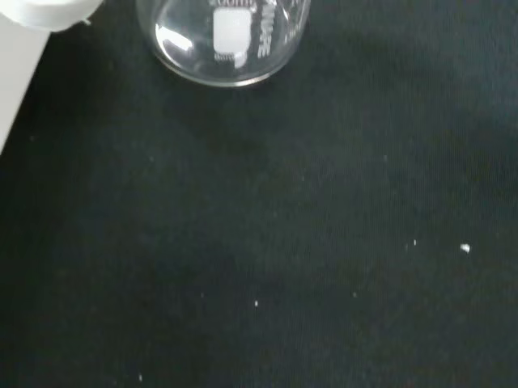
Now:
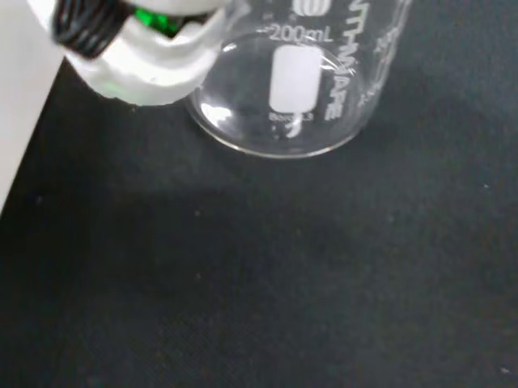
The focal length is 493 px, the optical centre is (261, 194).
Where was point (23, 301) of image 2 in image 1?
[18, 216]
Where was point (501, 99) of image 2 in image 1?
[425, 81]
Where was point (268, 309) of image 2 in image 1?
[196, 240]
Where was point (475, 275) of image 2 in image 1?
[357, 229]
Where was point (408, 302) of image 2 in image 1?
[301, 244]
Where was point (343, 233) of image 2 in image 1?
[264, 187]
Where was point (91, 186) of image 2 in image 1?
[73, 130]
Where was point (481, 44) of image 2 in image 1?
[424, 25]
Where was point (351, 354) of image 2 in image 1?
[250, 277]
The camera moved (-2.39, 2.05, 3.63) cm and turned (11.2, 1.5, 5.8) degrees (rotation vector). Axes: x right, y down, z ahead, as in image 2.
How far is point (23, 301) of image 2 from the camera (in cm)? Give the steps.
Match in image 1: (18, 216)
Lens distortion: small
Without the rotation = (18, 216) rotated by (-11.2, -1.5, -5.8) degrees = (2, 342)
Parallax in y = 342 − 301 = 41 px
Pixels from centre = 342 − 194 = 148 px
Depth = (focal length × move down − pixels from centre × move ahead) ÷ parallax = (493 × 2.05 − 148 × 3.63) ÷ 41 = (1010.65 − 537.24) ÷ 41 = 473.41 ÷ 41 = 11.5 cm
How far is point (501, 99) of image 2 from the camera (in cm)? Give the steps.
Match in image 1: (425, 81)
Lens distortion: small
Without the rotation = (425, 81) rotated by (-11.2, -1.5, -5.8) degrees = (399, 165)
Parallax in x = 399 − 501 = -102 px
Pixels from centre = 399 − 261 = 138 px
Depth = (focal length × move right − pixels from centre × move ahead) ÷ parallax = (493 × (-2.39) − 138 × 3.63) ÷ (-102) = (-1178.27 − 500.94) ÷ (-102) = -1679.21 ÷ (-102) = 16.5 cm
